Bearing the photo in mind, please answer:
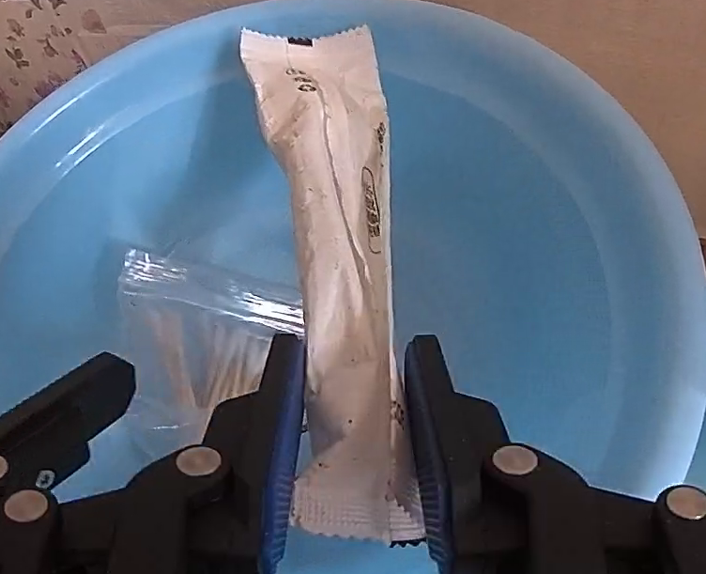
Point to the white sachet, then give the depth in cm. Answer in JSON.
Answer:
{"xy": [338, 214], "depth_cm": 13.8}

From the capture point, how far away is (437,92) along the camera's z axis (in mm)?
209

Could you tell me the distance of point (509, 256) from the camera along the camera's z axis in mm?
208

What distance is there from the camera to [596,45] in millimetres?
542

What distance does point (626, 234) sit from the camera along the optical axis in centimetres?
14.6

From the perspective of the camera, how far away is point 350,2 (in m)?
0.208

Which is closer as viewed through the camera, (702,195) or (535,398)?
(535,398)

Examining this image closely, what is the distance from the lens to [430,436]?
9.0 centimetres

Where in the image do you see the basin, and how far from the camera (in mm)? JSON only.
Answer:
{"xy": [587, 214], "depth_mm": 165}

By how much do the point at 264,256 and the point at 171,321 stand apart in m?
0.049

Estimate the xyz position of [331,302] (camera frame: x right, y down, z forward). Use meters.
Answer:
(-0.005, 0.003, 0.124)

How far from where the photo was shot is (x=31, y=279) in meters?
0.210

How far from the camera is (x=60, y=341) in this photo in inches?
8.56

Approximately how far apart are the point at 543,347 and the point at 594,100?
82 mm

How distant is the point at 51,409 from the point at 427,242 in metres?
0.166

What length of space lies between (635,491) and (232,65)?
21.2 centimetres

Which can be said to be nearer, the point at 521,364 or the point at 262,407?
the point at 262,407

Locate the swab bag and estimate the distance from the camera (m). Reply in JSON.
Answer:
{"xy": [202, 336], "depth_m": 0.224}

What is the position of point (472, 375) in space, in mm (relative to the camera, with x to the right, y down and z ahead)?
(44, 33, 208)

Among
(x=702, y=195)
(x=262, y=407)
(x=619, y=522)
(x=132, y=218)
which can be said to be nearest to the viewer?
(x=619, y=522)
